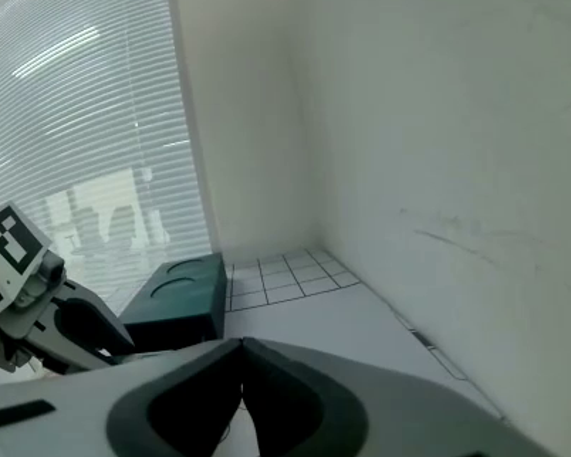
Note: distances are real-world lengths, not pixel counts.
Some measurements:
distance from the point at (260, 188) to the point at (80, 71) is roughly 0.67 m
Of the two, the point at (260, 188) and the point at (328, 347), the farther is the point at (260, 188).
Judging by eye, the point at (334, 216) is 0.49 m from the camera.
